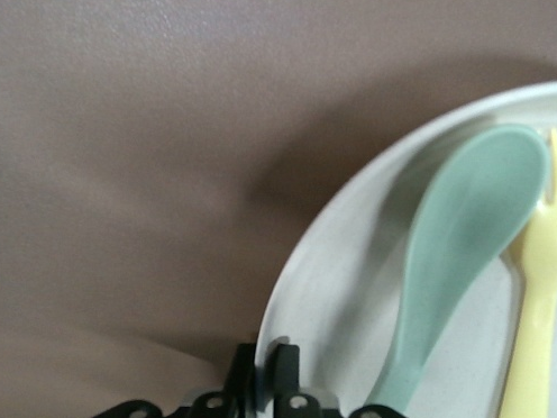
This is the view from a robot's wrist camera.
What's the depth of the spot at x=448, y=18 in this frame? Its depth is about 139 millimetres.
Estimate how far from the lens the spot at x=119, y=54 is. The spot at x=119, y=54 sits about 133 millimetres away.
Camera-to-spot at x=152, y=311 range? Roughly 159 millimetres.
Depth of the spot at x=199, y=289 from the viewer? It's roughly 158 millimetres from the lens.
